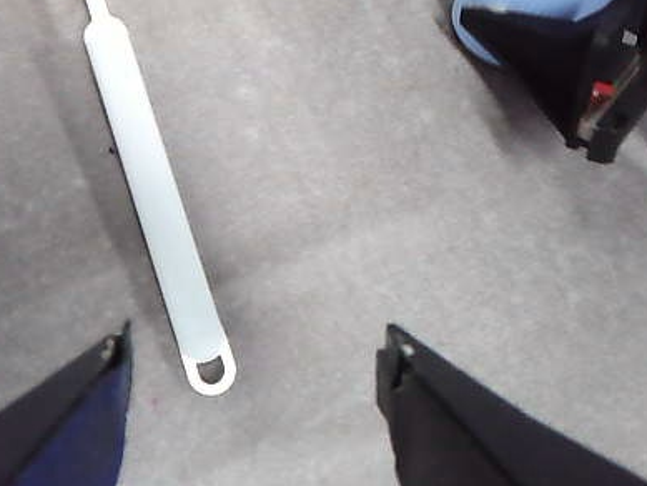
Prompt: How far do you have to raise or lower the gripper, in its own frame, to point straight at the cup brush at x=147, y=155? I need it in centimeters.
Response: Go 2.0 cm down.

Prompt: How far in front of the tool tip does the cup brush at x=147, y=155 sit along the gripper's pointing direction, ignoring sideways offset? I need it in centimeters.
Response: Close to 18.3 cm.

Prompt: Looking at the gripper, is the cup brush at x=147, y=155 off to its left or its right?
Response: Left, that's it.

